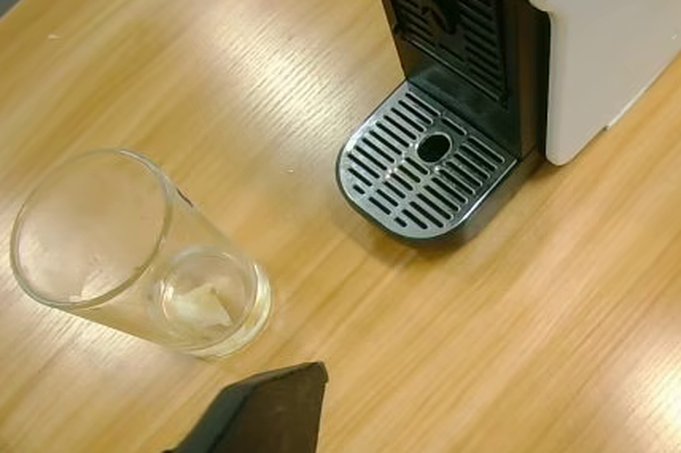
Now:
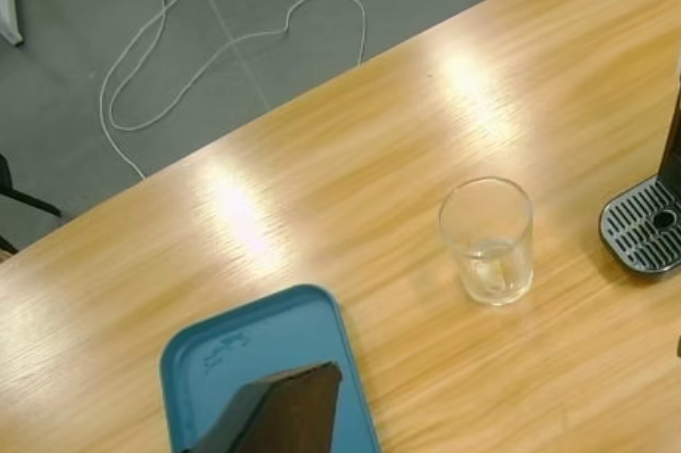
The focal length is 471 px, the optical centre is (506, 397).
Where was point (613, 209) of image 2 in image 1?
[352, 151]
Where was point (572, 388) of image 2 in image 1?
[377, 450]
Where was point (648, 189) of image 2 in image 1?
[397, 108]
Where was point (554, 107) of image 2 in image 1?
[243, 26]
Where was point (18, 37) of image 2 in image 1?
out of view
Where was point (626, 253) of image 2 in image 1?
[391, 216]
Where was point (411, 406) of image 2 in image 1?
out of view
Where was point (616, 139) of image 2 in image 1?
[344, 48]
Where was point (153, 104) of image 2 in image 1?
out of view
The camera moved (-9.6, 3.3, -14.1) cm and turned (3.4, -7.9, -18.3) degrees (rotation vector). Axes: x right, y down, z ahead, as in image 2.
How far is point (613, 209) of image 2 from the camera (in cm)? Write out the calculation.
Match in image 1: (352, 151)
Lens distortion: small
Corrected for the turn = (352, 151) rotated by (-3.4, 7.9, 18.3) degrees = (499, 167)
Disparity in x = 499 - 613 = -114 px
Pixels from centre = 499 - 506 = -7 px
Depth = (focal length * move right - pixels from centre * move ahead) / disparity = (471 * (-9.6) - (-7) * (-14.1)) / (-114) = (-4521.6 - 98.7) / (-114) = -4620.3 / (-114) = 40.5 cm
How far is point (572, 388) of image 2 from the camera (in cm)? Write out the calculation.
Match in image 1: (377, 450)
Lens distortion: small
Corrected for the turn = (377, 450) rotated by (-3.4, 7.9, 18.3) degrees = (429, 444)
Disparity in x = 429 - 572 = -143 px
Pixels from centre = 429 - 506 = -77 px
Depth = (focal length * move right - pixels from centre * move ahead) / disparity = (471 * (-9.6) - (-77) * (-14.1)) / (-143) = (-4521.6 - 1085.7) / (-143) = -5607.3 / (-143) = 39.2 cm
